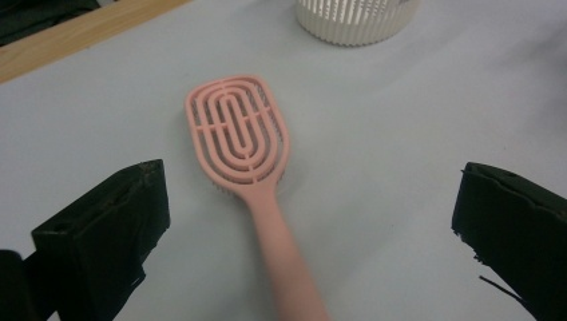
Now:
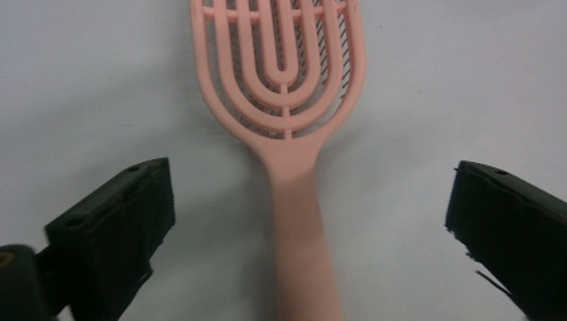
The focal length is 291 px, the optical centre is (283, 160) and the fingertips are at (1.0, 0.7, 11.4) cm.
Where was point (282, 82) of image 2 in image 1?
[245, 152]
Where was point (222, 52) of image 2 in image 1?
[209, 146]
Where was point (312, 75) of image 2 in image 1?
[261, 147]
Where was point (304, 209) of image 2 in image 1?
[272, 220]
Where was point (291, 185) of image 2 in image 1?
[262, 208]
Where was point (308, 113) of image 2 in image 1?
[263, 165]
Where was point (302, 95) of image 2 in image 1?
[258, 157]
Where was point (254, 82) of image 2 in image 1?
[229, 156]
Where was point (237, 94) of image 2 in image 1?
[220, 164]
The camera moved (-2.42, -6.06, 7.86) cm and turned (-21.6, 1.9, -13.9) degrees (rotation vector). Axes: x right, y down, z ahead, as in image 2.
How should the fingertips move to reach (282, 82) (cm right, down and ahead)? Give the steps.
In image 1: (245, 152)
Lens distortion: small
Corrected for the turn = (245, 152) rotated by (21.6, -1.9, 13.9) degrees = (249, 25)
Disparity in y = 25 - 82 = -57 px
Pixels from centre = 25 - 160 = -135 px
Depth = (focal length * move down - pixels from centre * move ahead) / disparity = (291 * (-6.06) - (-135) * 7.86) / (-57) = (-1763.46 - (-1061.1)) / (-57) = -702.36 / (-57) = 12.3 cm
Right of the camera = (x - centre x) * depth / focal length = (282 - 283) * 12.3 / 291 = 0.0 cm
Down from the camera = (y - centre y) * depth / focal length = (82 - 160) * 12.3 / 291 = -3.3 cm
From the fingertips = (right, down, depth) - fingertips = (0.0, -3.3, 12.3) - (1.0, 0.7, 11.4) = (-1.0, -4.0, 0.9) cm
If I closed now, would that point be between the fingertips? no
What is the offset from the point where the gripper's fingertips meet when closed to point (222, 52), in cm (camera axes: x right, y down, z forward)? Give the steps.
In image 1: (209, 146)
Lens distortion: small
Corrected for the turn = (209, 146) rotated by (21.6, -1.9, 13.9) degrees = (211, 7)
Disparity in y = 7 - 52 = -45 px
Pixels from centre = 7 - 160 = -153 px
Depth = (focal length * move down - pixels from centre * move ahead) / disparity = (291 * (-6.06) - (-153) * 7.86) / (-45) = (-1763.46 - (-1202.58)) / (-45) = -560.88 / (-45) = 12.5 cm
Right of the camera = (x - centre x) * depth / focal length = (222 - 283) * 12.5 / 291 = -2.6 cm
Down from the camera = (y - centre y) * depth / focal length = (52 - 160) * 12.5 / 291 = -4.6 cm
From the fingertips = (right, down, depth) - fingertips = (-2.6, -4.6, 12.5) - (1.0, 0.7, 11.4) = (-3.6, -5.3, 1.1) cm
If I closed now, would that point be between the fingertips? no
